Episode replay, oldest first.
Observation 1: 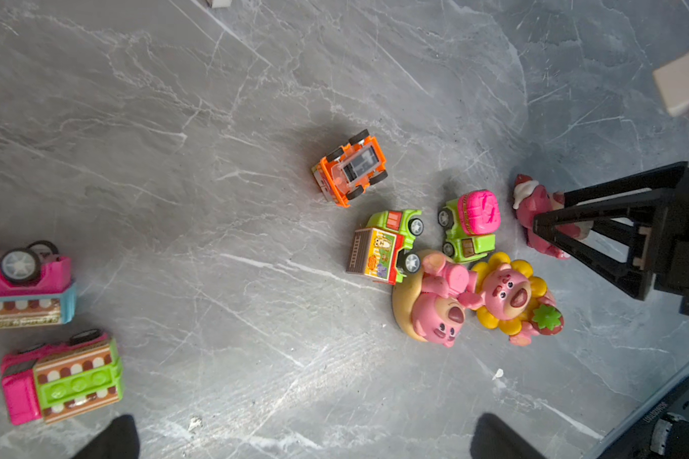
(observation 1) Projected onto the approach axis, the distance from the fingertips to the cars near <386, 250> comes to 127 mm.
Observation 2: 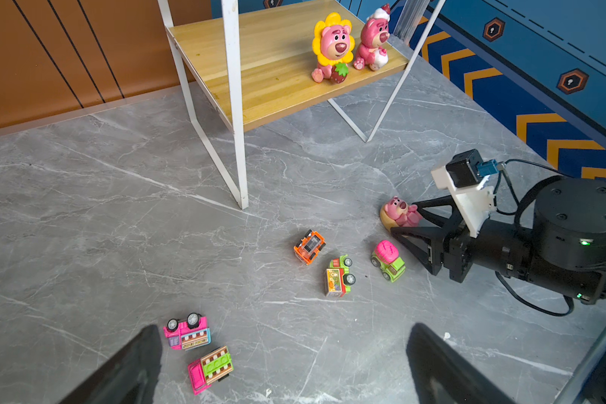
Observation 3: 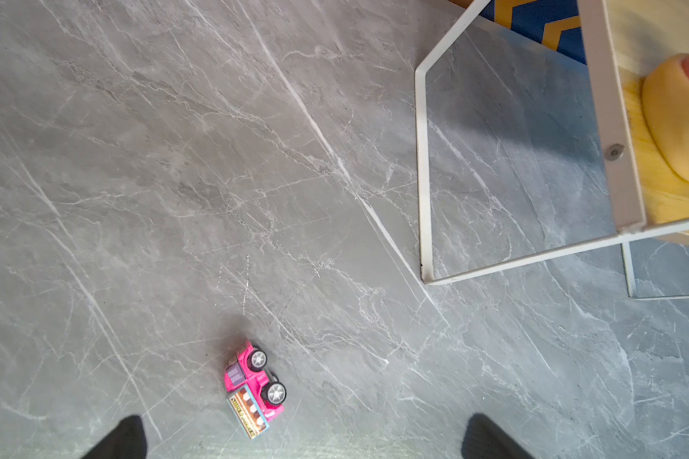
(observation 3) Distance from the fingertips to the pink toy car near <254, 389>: 130 mm.
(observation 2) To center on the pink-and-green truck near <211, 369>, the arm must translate left.
